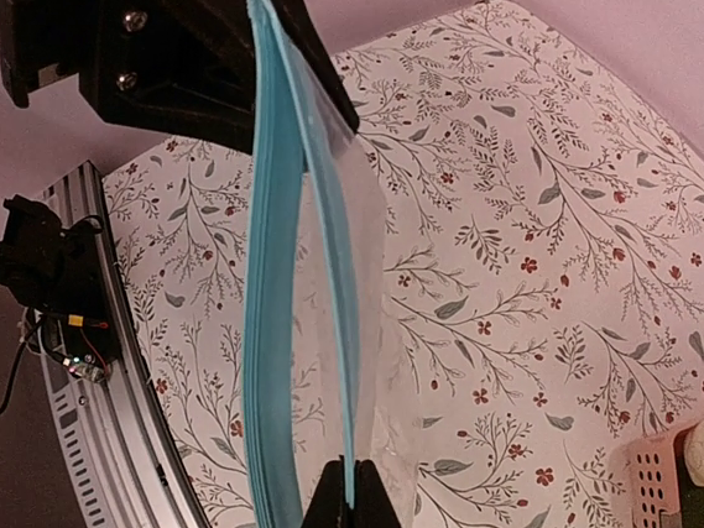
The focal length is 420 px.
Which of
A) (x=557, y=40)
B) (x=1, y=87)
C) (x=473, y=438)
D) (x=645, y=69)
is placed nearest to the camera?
(x=473, y=438)

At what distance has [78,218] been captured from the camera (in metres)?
0.481

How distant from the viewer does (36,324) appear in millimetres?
414

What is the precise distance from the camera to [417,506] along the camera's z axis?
0.307m

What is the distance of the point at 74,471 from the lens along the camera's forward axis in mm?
339

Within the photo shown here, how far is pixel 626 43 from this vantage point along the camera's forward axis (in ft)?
1.499

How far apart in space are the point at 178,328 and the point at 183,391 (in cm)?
6.5

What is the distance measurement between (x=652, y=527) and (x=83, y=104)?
774 mm

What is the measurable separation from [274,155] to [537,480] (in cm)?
34.5

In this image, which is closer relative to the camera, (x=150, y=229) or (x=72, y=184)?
(x=150, y=229)

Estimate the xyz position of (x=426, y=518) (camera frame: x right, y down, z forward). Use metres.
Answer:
(0.062, 0.210, 0.302)

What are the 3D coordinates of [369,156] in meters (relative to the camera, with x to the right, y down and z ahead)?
(0.020, -0.120, 0.463)

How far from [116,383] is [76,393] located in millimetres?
59

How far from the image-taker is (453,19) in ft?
1.863

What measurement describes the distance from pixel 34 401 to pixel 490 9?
2.790ft

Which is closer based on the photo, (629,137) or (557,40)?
(629,137)

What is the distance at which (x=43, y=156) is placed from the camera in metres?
0.479

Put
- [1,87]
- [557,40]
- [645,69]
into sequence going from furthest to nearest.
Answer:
[557,40], [645,69], [1,87]

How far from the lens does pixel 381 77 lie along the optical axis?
0.519 m

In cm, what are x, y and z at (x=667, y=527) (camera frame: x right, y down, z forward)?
(22.7, 18.9, 20.2)

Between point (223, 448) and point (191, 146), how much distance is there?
36.9 centimetres

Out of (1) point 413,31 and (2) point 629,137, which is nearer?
(2) point 629,137

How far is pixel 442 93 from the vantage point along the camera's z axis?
1.625 feet
